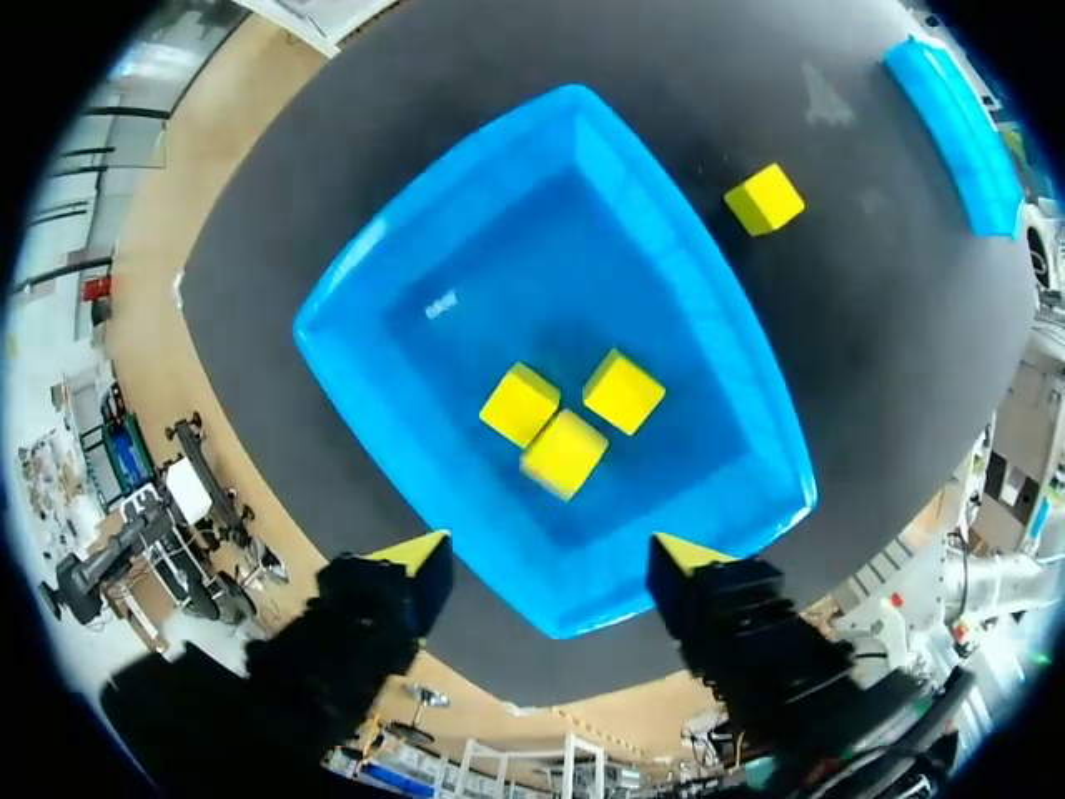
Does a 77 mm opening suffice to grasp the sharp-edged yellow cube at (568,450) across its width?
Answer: Yep.
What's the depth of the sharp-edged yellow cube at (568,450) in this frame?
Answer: About 0.174 m.
